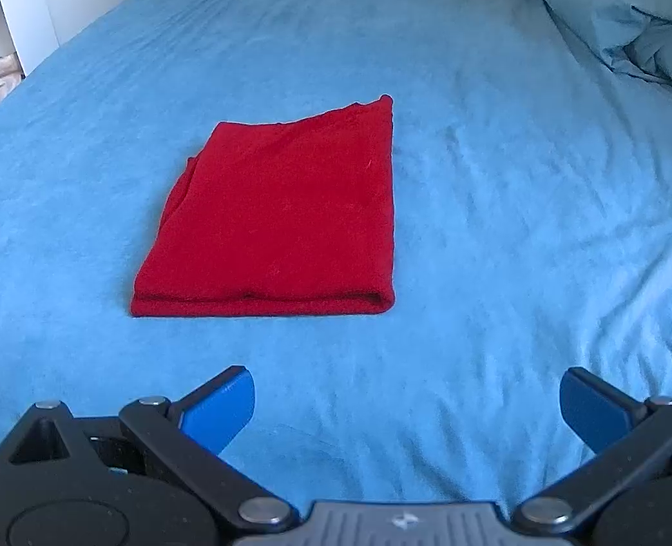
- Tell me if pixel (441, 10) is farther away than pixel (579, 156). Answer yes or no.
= Yes.
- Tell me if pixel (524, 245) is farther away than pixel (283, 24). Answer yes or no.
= No.
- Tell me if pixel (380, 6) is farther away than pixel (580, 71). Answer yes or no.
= Yes.
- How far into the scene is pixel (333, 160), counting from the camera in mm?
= 517
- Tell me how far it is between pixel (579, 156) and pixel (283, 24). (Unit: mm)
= 669
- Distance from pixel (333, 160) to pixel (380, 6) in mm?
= 596
